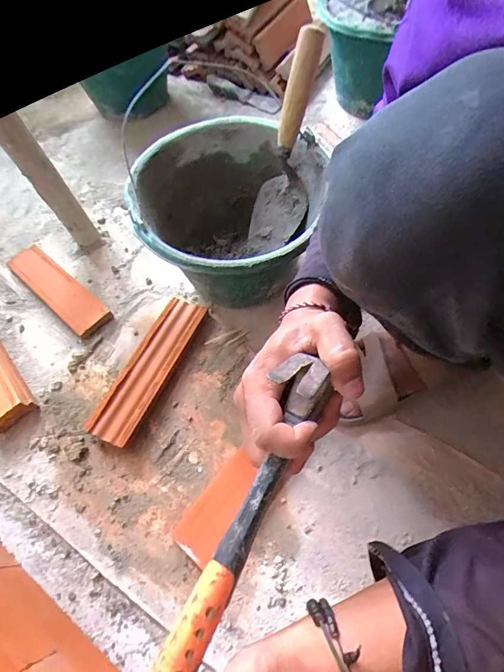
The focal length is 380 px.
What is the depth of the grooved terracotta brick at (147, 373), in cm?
53.6
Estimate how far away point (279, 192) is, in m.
0.491
